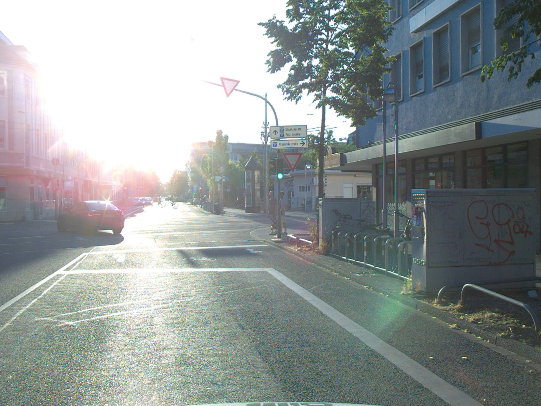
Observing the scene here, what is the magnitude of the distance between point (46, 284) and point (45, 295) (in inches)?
57.9

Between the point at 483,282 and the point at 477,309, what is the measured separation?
0.93 metres

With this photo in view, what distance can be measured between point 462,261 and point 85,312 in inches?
232

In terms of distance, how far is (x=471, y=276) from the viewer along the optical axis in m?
9.00

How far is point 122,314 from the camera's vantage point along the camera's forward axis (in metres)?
7.49

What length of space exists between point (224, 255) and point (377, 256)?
4.18m

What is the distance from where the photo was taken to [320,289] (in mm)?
9642

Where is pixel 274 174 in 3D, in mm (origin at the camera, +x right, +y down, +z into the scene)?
(494, -3918, 78363)

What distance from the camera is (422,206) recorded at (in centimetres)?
904

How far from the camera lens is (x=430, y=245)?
8.83 meters

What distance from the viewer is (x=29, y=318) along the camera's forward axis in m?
7.05

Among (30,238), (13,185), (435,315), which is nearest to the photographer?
(435,315)

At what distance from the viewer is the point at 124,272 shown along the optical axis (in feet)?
38.4

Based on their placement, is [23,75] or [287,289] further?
[23,75]

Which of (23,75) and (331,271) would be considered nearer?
(331,271)

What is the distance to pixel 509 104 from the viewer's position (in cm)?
1471

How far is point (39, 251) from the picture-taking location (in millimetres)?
16973

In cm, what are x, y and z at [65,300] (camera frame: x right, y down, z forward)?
(-315, 143, 834)

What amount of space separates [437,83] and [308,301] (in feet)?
41.5

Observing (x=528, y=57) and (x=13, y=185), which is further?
(x=13, y=185)

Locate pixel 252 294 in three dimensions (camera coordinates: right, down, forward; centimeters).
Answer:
(-30, 143, 893)

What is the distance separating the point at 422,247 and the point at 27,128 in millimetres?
38930

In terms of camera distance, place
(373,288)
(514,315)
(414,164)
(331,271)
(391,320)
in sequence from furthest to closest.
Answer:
(414,164) > (331,271) > (373,288) > (391,320) > (514,315)
